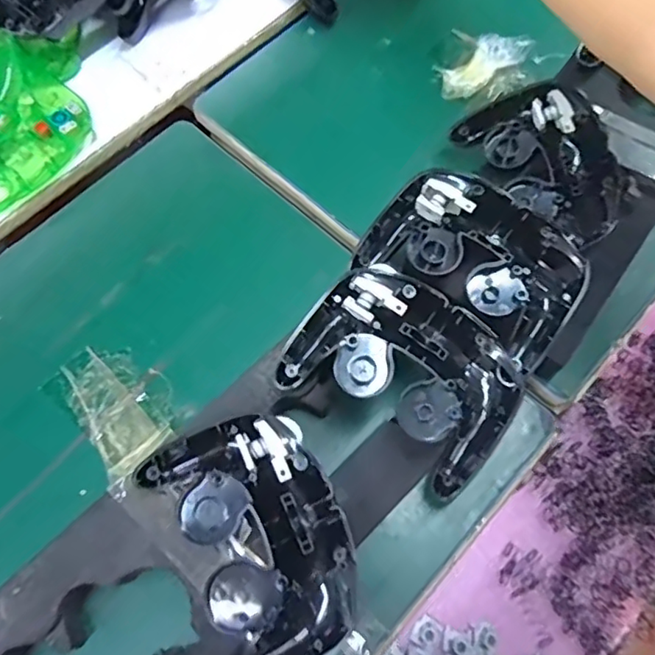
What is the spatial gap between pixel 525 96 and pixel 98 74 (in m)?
0.36

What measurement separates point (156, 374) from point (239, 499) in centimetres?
13.4

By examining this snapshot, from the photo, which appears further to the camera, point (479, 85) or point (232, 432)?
point (479, 85)

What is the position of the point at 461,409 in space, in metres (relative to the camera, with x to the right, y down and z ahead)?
(0.080, 0.049, 0.346)

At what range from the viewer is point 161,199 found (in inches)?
18.40

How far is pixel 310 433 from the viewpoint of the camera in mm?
397

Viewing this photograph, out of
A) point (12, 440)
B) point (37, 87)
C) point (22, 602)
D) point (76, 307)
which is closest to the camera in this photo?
point (22, 602)

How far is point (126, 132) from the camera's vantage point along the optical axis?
496 mm

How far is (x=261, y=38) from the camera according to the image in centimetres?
54.8

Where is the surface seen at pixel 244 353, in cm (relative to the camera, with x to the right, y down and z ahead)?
(-5.9, 1.8, 41.0)

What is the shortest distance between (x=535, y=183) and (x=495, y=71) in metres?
0.16

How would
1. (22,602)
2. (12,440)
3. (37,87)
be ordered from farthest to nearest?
(37,87) → (12,440) → (22,602)

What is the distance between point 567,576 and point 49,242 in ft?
1.57

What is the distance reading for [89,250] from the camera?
467 millimetres

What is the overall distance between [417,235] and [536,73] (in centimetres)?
24.7

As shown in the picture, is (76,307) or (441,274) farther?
(76,307)

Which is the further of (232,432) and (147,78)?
(147,78)

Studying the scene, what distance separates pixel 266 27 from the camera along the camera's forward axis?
1.793ft

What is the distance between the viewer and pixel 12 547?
0.36 meters

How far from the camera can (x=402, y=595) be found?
1.170ft

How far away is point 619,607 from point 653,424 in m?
0.15

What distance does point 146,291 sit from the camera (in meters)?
0.44

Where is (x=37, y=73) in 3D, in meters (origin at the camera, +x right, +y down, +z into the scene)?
(-0.250, -0.219, 0.500)
